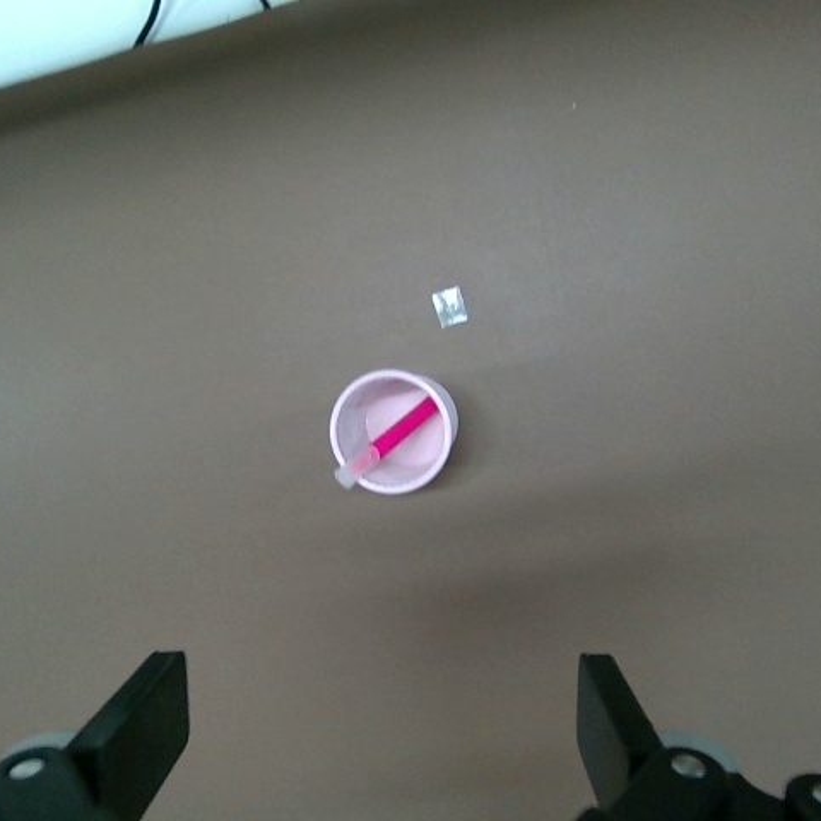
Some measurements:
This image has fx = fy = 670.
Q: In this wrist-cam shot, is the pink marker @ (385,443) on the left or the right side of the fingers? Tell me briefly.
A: From what I can see, left.
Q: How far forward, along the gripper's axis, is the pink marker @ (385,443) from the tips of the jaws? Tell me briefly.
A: Roughly 34 centimeters ahead of the tips.
